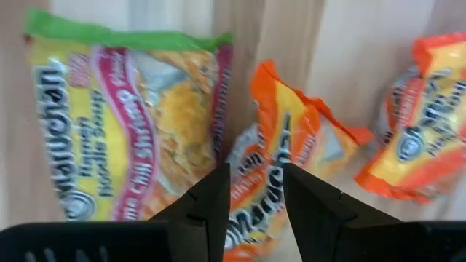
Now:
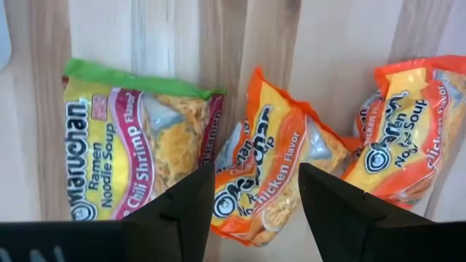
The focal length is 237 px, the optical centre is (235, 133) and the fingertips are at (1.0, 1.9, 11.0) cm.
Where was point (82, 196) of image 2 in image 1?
[73, 185]
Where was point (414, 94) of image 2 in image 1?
[453, 74]
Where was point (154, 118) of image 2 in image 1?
[151, 77]
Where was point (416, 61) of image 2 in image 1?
[465, 33]
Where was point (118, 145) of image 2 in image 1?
[108, 116]
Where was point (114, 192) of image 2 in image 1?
[113, 177]
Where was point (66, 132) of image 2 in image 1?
[40, 106]
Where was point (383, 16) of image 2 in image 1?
out of view
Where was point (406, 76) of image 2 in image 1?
[450, 51]
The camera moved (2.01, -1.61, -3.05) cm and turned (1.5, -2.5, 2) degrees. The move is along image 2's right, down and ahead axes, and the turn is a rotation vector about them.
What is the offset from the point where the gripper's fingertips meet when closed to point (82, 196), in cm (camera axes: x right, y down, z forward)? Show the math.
Match in image 1: (73, 185)
Lens distortion: small
Without the rotation = (73, 185) rotated by (-1.5, 2.5, -2) degrees = (89, 195)
Parallax in x = 89 - 82 = 7 px, too small to triangulate
Depth ≈ 17.4 cm
Right of the camera ≈ -11.4 cm
Down from the camera ≈ 4.7 cm
Offset = (right, down, depth) - fingertips = (-11.4, 4.7, 17.4) - (1.0, 1.9, 11.0) = (-12.4, 2.8, 6.4) cm
Between the fingers? no
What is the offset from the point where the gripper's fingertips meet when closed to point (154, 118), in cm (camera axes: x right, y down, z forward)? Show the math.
Match in image 1: (151, 77)
Lens distortion: small
Without the rotation = (151, 77) rotated by (-1.5, 2.5, -2) degrees = (161, 87)
Parallax in y = 87 - 118 = -31 px
Pixels from centre = 87 - 133 = -46 px
Depth = (focal length * move down - pixels from centre * move ahead) / parallax = (237 * (-1.61) - (-46) * (-3.05)) / (-31) = (-381.57 - 140.3) / (-31) = -521.87 / (-31) = 16.8 cm
Right of the camera = (x - centre x) * depth / focal length = (154 - 235) * 16.8 / 237 = -5.7 cm
Down from the camera = (y - centre y) * depth / focal length = (118 - 133) * 16.8 / 237 = -1.1 cm
Offset = (right, down, depth) - fingertips = (-5.7, -1.1, 16.8) - (1.0, 1.9, 11.0) = (-6.7, -3.0, 5.8) cm
Between the fingers? no
